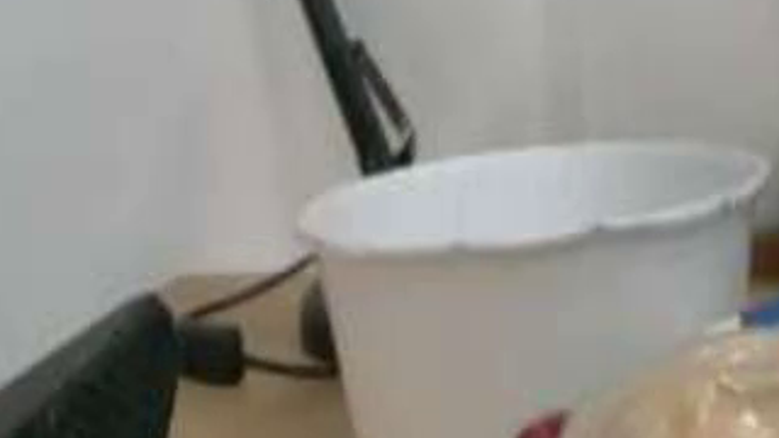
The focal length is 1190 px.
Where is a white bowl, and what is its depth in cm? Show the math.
Location: (497, 288)
Edges: (342, 360), (749, 250)
Size in the image = √((749 - 342)² + (360 - 250)²) = 422 px
Real size ≈ 17.7 cm
Distance from the camera = focal length × real size / size in the image = 1190 × 17.7 / 422 = 49.9 cm
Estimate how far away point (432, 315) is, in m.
0.477
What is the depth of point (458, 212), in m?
0.652
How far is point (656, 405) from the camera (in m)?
0.381
